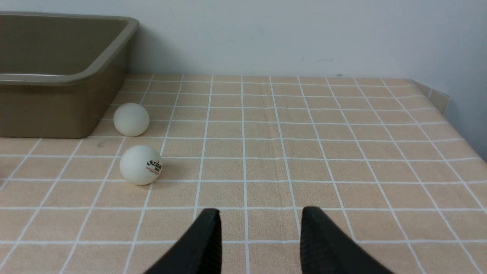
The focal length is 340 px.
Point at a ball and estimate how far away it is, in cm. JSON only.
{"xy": [131, 116], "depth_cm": 40.1}
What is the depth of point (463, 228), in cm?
32.6
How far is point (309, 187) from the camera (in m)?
0.362
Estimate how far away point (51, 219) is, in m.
0.311
